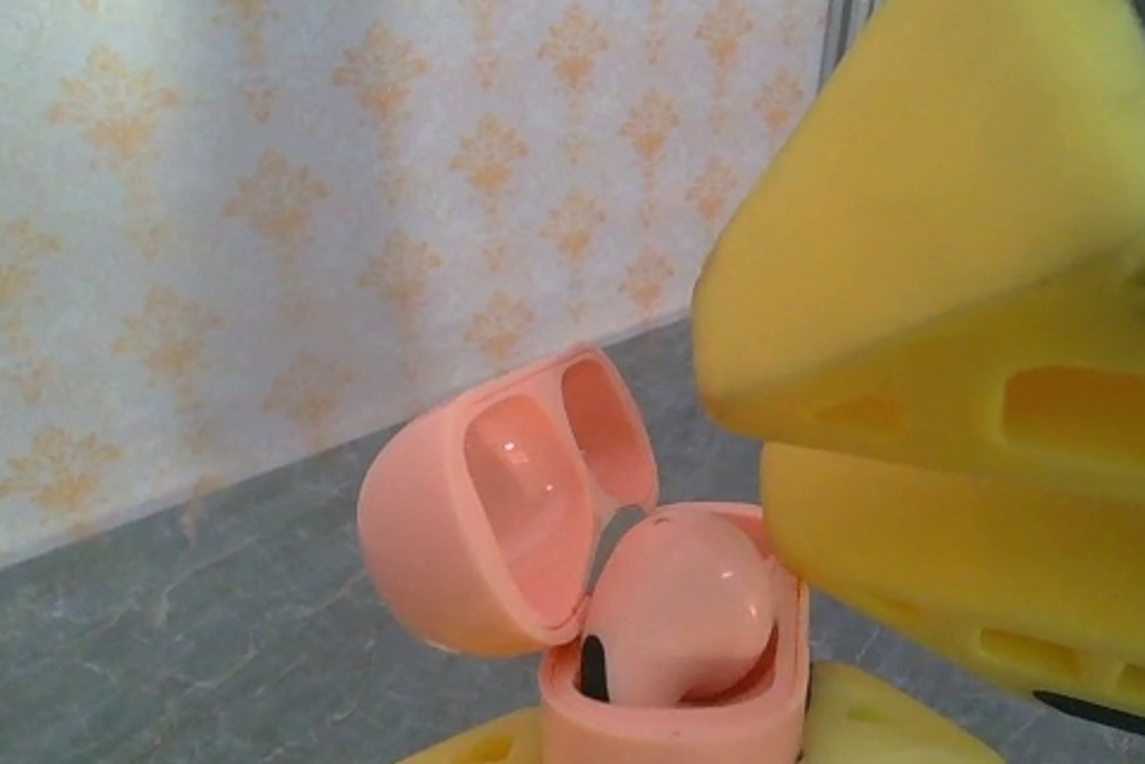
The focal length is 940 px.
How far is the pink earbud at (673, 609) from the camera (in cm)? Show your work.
Actual size ≈ 1.4 cm
Endpoints: (589, 609), (772, 609)
Size in pixels = 772 - 589 = 183 px
Depth = focal length · actual size / size in pixels = 940 · 1.4 / 183 = 7.2 cm
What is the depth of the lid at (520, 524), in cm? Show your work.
Actual size ≈ 2.0 cm
Endpoints: (457, 397), (575, 634)
Size in pixels = √((575 - 457)² + (634 - 397)²) = 265 px
Depth = focal length · actual size / size in pixels = 940 · 2.0 / 265 = 7.1 cm
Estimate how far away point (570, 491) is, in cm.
9.1
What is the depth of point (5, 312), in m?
0.459
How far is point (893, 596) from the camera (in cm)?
8.7
